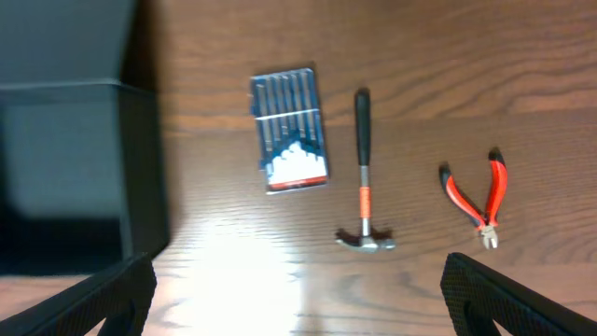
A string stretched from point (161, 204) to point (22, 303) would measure 23.3 cm.
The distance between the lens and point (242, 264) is 36.7 cm.
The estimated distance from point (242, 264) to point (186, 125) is 17.9 cm.
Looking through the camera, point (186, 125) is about 35.2 cm away.
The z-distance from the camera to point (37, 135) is 35.9 cm.
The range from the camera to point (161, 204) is 35.6 cm.
